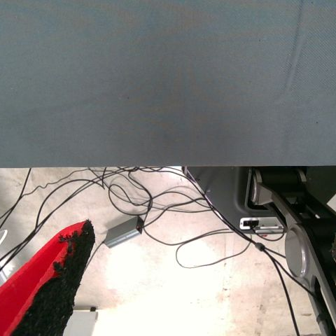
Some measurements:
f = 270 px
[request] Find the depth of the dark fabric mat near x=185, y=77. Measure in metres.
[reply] Approx. 0.211m.
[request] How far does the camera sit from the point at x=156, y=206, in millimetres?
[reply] Approx. 1452mm.
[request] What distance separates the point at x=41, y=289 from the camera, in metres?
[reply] Approx. 0.068m.
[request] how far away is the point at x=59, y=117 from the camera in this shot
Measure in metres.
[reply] Approx. 0.234m.
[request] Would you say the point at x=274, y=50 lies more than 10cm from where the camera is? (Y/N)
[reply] Y.
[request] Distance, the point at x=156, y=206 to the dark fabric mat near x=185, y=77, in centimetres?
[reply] Approx. 127.2cm.
